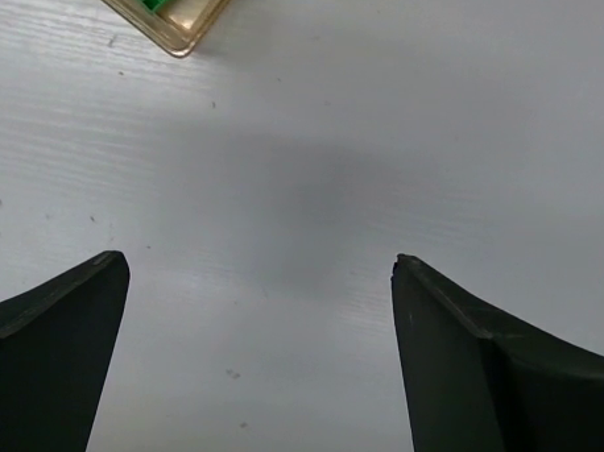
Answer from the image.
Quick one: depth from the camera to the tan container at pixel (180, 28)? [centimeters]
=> Maybe 26.4 centimeters.
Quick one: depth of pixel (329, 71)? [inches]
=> It's about 11.1 inches away.
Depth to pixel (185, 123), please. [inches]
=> The depth is 11.0 inches.
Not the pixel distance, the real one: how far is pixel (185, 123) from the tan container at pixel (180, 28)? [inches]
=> About 2.0 inches.
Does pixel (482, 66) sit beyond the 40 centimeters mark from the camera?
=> Nope
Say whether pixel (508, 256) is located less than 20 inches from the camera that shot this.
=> Yep
